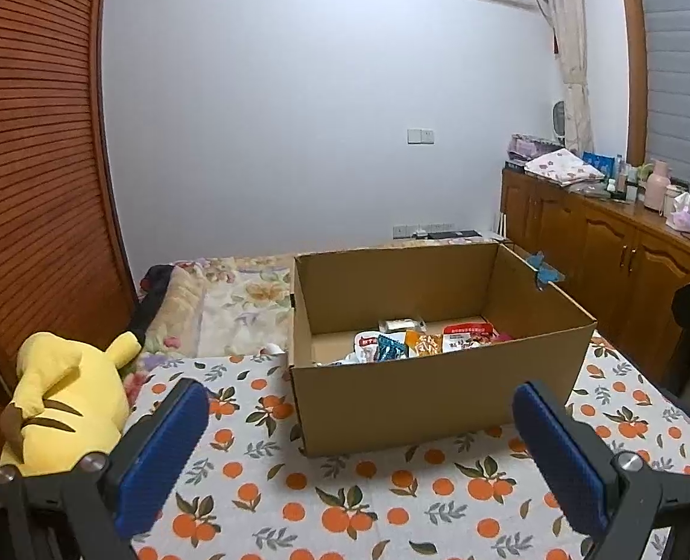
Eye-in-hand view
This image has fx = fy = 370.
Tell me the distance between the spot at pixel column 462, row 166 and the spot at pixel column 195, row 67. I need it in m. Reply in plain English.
The spot at pixel column 195, row 67 lies at a distance from the spot at pixel column 462, row 166 of about 1.73m.
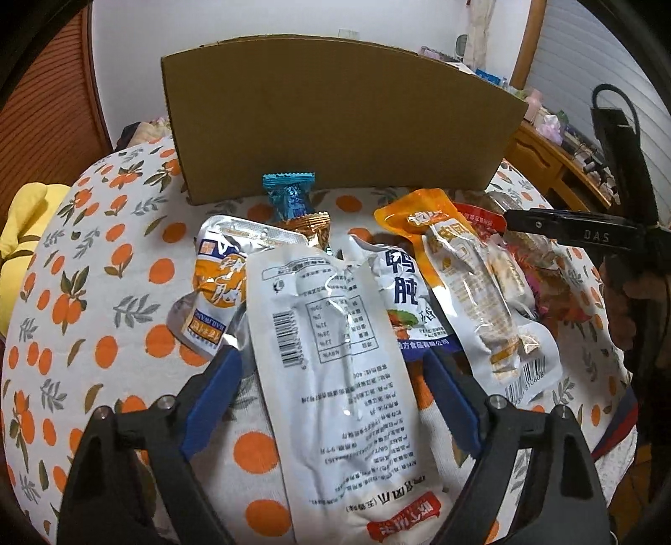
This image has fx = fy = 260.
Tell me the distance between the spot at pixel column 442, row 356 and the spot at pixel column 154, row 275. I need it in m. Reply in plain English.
The spot at pixel column 154, row 275 lies at a distance from the spot at pixel column 442, row 356 of about 0.17m.
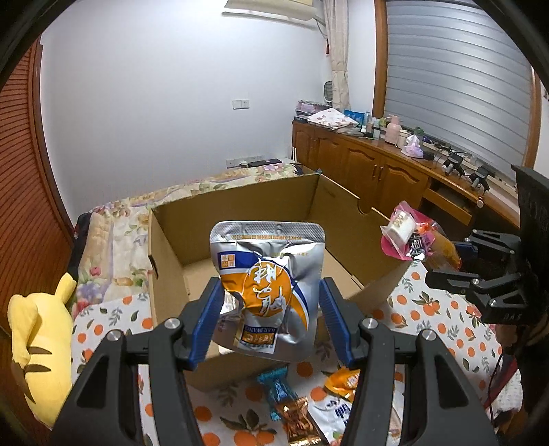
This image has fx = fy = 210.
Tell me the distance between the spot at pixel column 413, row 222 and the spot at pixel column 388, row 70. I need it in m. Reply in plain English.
The spot at pixel column 388, row 70 lies at a distance from the spot at pixel column 413, row 222 of about 2.01m.
